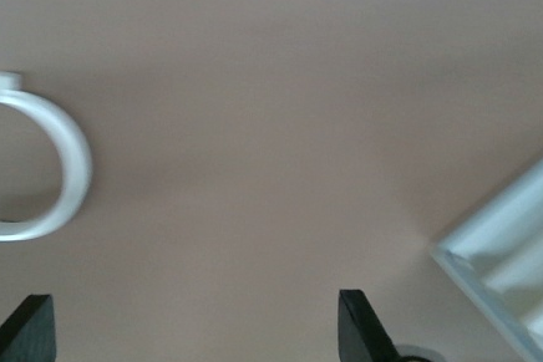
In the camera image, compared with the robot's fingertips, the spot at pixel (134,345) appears lower.
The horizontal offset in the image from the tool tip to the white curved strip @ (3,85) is 21.3 centimetres left.
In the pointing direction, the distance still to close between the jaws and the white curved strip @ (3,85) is 31.7 centimetres.
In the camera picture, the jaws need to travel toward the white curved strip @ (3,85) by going up.
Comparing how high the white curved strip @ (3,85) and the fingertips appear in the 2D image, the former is higher.
